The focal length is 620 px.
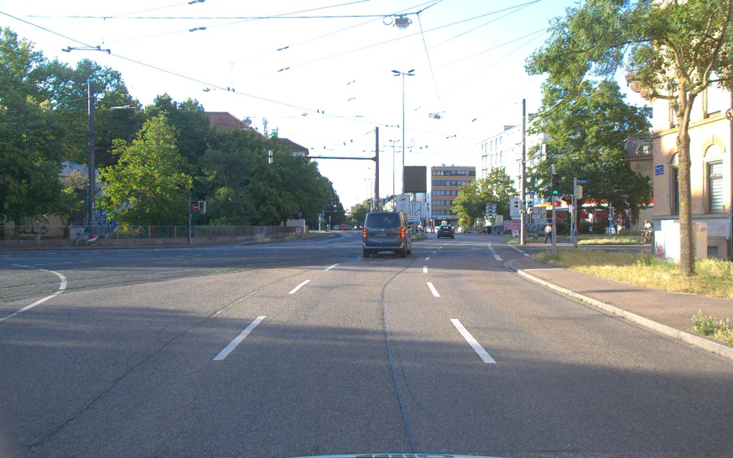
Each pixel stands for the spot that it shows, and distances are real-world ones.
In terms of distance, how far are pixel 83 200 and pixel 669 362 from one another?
45.2m

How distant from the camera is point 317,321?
9.09 meters

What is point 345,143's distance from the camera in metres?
32.7

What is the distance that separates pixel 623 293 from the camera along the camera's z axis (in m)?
12.2

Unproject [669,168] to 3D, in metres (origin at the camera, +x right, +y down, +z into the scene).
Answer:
(12.71, -2.33, 26.43)

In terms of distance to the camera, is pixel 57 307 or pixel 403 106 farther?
pixel 403 106

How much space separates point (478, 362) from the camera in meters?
6.57

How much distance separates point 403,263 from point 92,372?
52.4 feet

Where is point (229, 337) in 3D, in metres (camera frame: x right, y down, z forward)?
(-1.84, 1.38, 7.92)

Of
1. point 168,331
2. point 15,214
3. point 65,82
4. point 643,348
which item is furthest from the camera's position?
point 65,82

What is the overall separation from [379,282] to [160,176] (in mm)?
33192

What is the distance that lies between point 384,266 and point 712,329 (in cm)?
1259

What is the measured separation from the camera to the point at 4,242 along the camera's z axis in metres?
38.5

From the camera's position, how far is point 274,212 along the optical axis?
67.8m

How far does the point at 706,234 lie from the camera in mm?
23830

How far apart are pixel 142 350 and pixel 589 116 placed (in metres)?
60.7

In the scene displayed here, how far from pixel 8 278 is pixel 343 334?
37.3ft

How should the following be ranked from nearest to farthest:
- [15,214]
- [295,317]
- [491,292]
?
[295,317] → [491,292] → [15,214]

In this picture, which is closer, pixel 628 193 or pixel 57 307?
pixel 57 307

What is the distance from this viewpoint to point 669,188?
2645 cm

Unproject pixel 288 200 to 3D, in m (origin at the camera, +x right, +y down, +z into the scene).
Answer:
(-9.58, -2.72, 70.35)

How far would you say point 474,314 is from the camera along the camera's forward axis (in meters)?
10.1

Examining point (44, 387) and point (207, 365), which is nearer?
point (44, 387)
